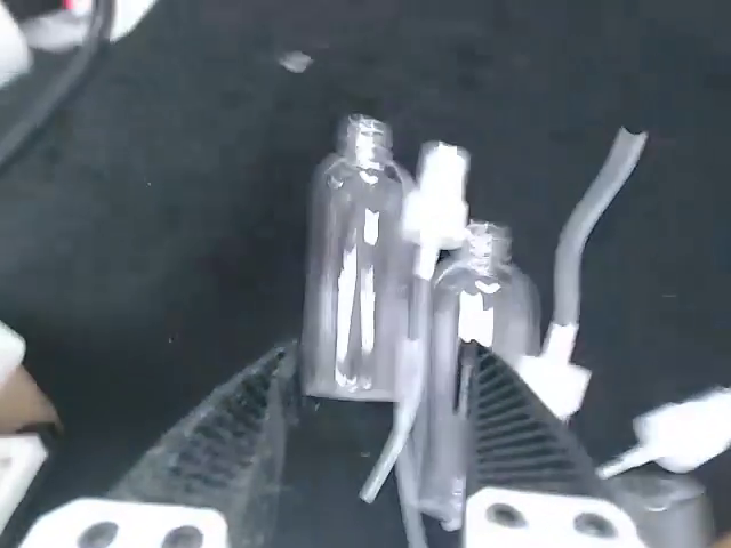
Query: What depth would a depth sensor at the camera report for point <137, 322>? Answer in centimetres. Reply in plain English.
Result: The range from the camera to point <137, 322> is 21.3 cm.
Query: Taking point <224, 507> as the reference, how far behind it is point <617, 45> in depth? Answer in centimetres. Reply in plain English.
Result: The offset in depth of point <617, 45> relative to point <224, 507> is 15.4 cm.
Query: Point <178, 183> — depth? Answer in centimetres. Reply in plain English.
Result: The camera sees point <178, 183> at a depth of 22.0 cm.
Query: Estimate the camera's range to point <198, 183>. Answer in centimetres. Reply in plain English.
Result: Point <198, 183> lies at roughly 22.0 cm from the camera.
